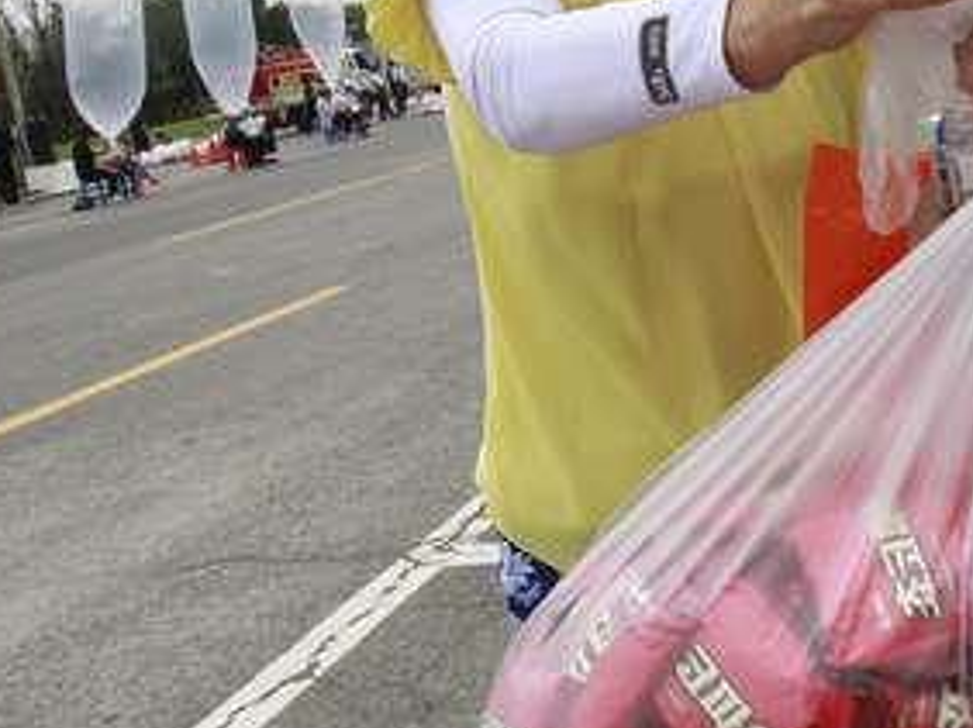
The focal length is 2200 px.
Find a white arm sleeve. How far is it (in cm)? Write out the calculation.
Position in the image: (574, 53)
Edges: (429, 25), (743, 87)
Size in the image = sqrt((743 - 429)^2 + (87 - 25)^2) = 320 px
Real size: about 17.4 cm
Depth = focal length * real size / size in the image = 2200 * 17.4 / 320 = 119.6 cm
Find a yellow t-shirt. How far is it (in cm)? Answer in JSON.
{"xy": [622, 215], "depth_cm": 143.3}
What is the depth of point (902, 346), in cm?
120.7
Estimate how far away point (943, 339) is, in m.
1.203
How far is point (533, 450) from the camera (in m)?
1.508
